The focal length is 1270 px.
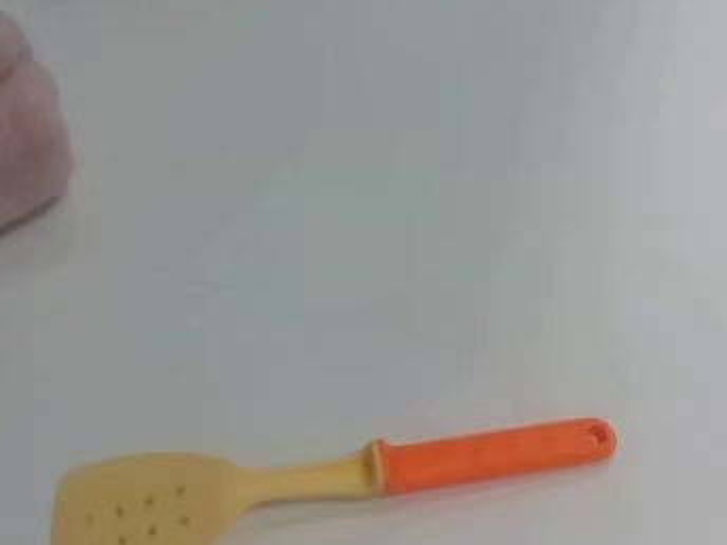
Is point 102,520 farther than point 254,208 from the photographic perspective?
No

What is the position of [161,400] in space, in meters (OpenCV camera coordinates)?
(-0.068, 0.043, 0.424)

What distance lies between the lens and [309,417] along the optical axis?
419 millimetres

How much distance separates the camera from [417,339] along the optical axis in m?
0.434

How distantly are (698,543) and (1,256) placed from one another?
10.13 inches

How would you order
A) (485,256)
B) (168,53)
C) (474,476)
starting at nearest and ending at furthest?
1. (474,476)
2. (485,256)
3. (168,53)

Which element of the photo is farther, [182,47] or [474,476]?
[182,47]

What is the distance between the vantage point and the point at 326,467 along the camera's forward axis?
1.303 feet

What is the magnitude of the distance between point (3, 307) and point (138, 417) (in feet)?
0.228

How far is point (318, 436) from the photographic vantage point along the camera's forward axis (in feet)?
1.361

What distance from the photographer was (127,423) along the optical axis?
419 mm

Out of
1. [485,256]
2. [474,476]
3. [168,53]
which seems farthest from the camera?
[168,53]

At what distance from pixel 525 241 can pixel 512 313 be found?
3.1 centimetres

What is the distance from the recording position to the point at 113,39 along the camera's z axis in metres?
0.518

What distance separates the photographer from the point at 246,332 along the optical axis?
1.437ft

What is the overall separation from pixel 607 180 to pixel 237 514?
0.607 ft

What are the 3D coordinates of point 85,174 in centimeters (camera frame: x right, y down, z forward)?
(-10.6, -3.7, 48.0)

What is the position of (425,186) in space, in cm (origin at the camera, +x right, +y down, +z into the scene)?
(2.3, -3.2, 47.1)

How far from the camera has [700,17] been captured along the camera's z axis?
514 millimetres

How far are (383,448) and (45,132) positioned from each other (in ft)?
0.520

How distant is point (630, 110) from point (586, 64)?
0.028 meters

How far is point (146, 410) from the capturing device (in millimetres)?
422

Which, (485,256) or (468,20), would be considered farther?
(468,20)
